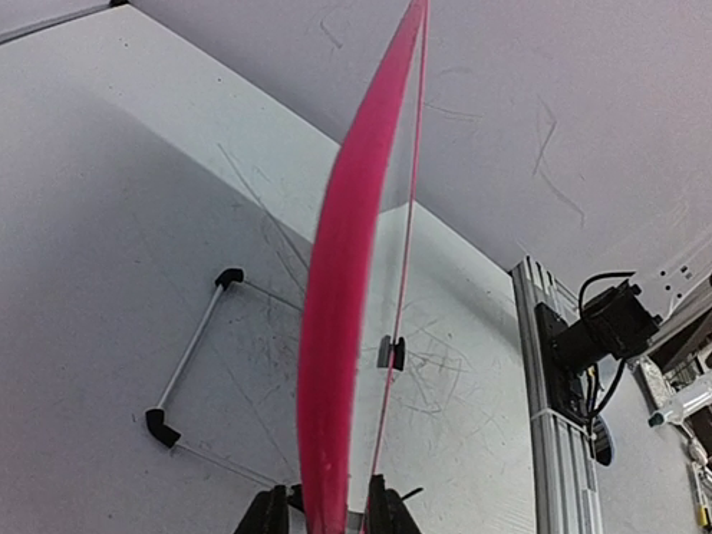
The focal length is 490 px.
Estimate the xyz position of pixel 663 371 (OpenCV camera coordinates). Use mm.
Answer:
(814, 275, 1099)

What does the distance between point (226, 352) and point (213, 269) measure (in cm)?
7.5

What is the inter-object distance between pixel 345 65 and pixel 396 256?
0.904 ft

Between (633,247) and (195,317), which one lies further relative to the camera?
(633,247)

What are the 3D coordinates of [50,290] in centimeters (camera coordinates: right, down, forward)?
(-19.7, 1.6, 27.4)

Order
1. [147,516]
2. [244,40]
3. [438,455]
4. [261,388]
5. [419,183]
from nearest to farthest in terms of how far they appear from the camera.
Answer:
[147,516] → [261,388] → [438,455] → [244,40] → [419,183]

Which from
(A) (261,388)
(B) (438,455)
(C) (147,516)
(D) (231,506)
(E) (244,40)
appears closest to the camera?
(C) (147,516)

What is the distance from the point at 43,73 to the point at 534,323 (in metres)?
0.676

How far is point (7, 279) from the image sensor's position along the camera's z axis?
256 millimetres

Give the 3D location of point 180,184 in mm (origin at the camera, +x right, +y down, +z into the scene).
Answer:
(-157, -74, 415)

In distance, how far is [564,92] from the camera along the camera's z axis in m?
0.598

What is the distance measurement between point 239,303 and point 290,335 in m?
0.049

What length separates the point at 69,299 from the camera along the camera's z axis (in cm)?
27.9

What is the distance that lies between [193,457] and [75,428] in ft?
0.241

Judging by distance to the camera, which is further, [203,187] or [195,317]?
[203,187]

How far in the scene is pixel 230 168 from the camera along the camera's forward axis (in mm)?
475

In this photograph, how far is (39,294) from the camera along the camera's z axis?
267mm

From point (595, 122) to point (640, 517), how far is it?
0.548 m

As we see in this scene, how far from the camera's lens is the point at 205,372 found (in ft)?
1.031

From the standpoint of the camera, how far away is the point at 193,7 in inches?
23.65

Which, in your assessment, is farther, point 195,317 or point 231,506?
point 195,317

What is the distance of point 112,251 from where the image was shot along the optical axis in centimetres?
32.5

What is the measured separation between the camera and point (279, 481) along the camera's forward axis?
0.295m
